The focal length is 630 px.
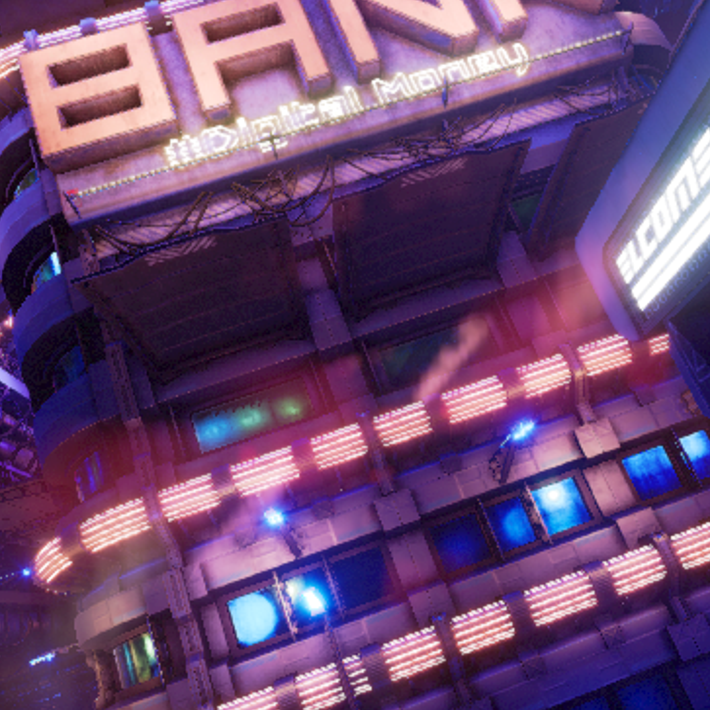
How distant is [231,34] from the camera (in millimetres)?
18055

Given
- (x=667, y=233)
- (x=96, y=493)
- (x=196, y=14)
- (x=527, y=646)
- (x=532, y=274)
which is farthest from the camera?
(x=196, y=14)

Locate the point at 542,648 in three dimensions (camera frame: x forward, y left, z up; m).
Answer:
(12.85, -4.08, -6.41)

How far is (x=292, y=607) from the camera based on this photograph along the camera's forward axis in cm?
1378

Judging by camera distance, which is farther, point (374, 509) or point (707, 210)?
point (374, 509)

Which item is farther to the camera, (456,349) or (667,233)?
(456,349)

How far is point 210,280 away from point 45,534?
56.2 feet

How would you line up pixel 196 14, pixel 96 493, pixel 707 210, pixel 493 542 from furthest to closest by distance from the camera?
pixel 196 14
pixel 96 493
pixel 493 542
pixel 707 210

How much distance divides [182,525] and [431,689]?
6465mm

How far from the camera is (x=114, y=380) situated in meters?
15.2

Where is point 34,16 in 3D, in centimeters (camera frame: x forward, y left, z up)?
(2272, 1076, 1113)

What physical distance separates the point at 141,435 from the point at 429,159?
415 inches

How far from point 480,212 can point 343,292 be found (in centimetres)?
363

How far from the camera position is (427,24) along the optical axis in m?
17.4

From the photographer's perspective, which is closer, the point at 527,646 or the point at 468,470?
the point at 527,646

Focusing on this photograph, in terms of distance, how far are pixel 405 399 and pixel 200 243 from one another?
6053 mm

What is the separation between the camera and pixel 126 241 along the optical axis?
16.2 metres

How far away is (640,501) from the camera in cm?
1449

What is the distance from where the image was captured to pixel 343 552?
14.2 meters

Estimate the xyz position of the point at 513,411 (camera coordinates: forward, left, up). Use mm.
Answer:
(14523, -3705, -1406)

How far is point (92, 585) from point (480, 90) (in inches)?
628

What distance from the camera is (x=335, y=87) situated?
17.5 metres

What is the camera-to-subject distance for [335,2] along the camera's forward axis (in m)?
17.8
